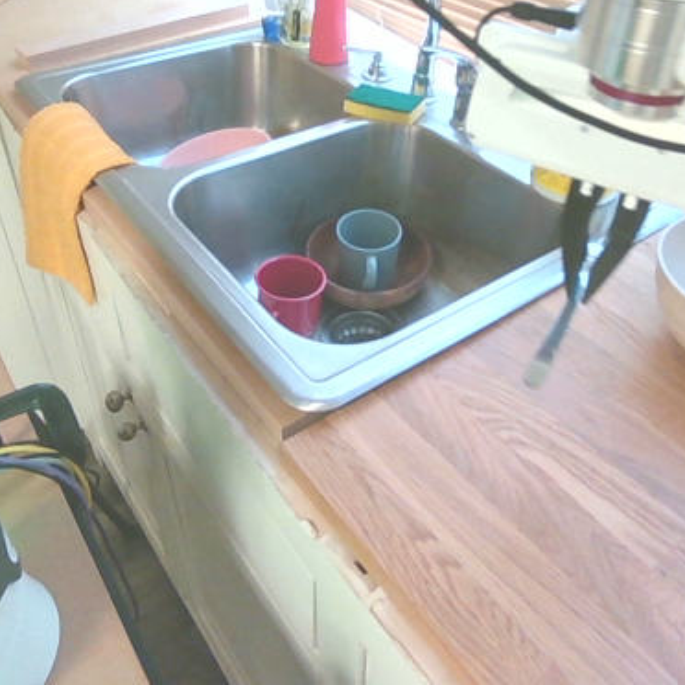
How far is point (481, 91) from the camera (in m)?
0.470
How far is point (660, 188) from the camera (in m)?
0.430
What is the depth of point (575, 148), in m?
0.450
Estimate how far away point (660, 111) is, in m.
0.411
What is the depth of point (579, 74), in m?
0.426
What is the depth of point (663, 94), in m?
0.398
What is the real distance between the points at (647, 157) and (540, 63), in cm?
8.4
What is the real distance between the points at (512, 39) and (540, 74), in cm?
2.7
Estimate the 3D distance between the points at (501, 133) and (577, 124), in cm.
5.1
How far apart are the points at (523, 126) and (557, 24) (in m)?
0.064
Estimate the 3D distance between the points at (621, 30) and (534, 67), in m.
0.070
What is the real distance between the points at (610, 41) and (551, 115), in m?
0.072
